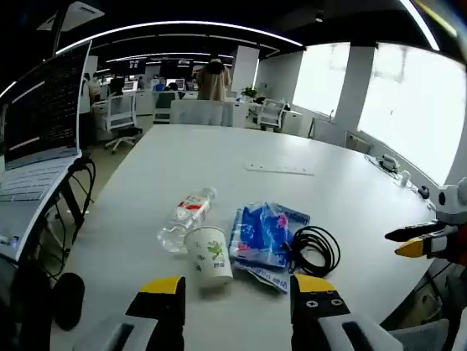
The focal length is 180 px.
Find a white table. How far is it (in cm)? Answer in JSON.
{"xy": [300, 201], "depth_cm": 49.0}
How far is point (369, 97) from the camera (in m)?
1.954
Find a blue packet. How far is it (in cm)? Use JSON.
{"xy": [265, 239], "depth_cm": 29.6}
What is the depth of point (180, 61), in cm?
243.7
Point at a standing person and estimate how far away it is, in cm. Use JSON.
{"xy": [213, 80], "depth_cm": 228.5}
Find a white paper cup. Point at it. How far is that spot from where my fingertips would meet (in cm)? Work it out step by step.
Where the fingertips would meet: pixel (234, 269), depth ≈ 12.4 cm
White paper cup: pixel (208, 256), depth ≈ 23.5 cm
Forward = object depth - fingertip depth = 23.5 - 12.4 = 11.1 cm
Right of the fingertips ≈ -3.9 cm
Down from the fingertips ≈ 2.6 cm
Distance = sqrt(forward^2 + right^2 + down^2) = sqrt(11.1^2 + (-3.9)^2 + 2.6^2) = 12.0 cm
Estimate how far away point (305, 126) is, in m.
3.600
